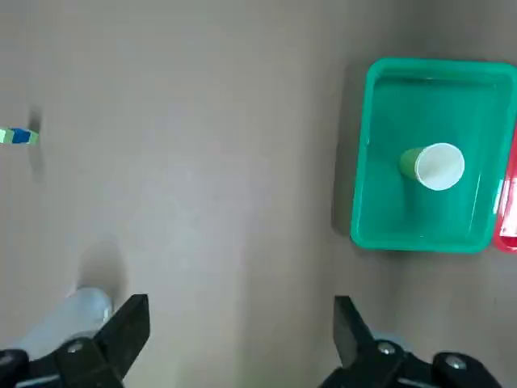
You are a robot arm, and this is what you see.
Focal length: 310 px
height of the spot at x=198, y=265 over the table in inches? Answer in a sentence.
Measured up from the table, the spot at x=198, y=265 is at 0.0 in.
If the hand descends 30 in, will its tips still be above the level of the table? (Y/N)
N.
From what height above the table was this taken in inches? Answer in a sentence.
The lens's height over the table is 22.9 in.
